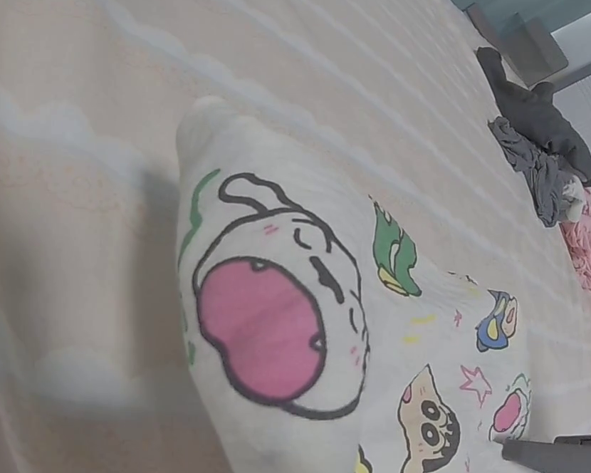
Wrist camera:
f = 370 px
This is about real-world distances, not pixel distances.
From point column 69, row 375 to point column 278, row 221 it is 3 inches.
The actual distance between point column 114, row 360 and point column 515, row 137 is close to 29 inches.
The estimated depth of point column 114, row 360 from the camera is 4 inches.
